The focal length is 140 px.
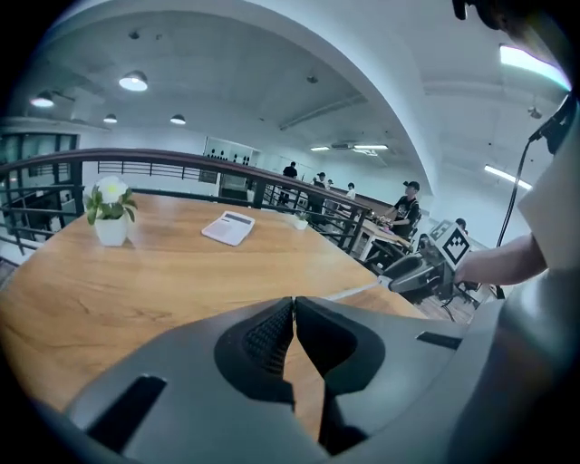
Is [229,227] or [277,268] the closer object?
[277,268]

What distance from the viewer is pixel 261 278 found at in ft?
0.94

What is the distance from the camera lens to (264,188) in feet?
2.90

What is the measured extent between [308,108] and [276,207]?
4.32 m

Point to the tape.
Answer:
(358,291)

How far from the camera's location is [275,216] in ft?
2.56

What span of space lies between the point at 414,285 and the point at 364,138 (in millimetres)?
5397

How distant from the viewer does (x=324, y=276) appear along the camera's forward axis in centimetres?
36.2

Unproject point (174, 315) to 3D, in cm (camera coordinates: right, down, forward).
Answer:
(-16.9, 12.4, 14.3)

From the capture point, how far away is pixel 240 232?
0.42 m

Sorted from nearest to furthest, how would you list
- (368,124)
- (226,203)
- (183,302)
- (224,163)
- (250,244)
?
1. (183,302)
2. (250,244)
3. (224,163)
4. (226,203)
5. (368,124)

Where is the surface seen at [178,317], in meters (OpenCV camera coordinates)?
(-0.162, 0.126, 0.144)

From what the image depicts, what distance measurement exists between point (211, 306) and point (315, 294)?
211mm

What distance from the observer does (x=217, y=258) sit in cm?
29.7

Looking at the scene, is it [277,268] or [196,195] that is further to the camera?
[196,195]

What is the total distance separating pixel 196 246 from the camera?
0.31 meters

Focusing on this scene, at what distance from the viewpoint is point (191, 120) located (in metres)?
3.81

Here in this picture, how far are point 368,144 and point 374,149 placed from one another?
247 mm
